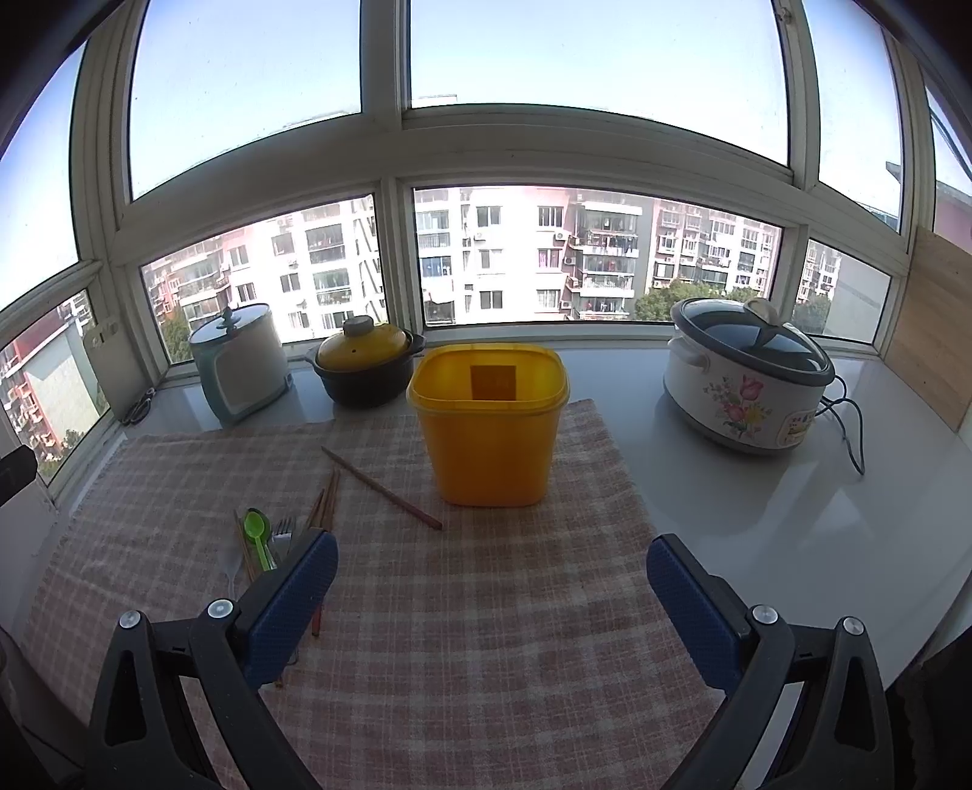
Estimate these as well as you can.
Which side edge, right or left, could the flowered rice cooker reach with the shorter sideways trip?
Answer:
Right
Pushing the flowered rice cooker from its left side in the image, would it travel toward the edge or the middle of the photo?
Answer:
The edge
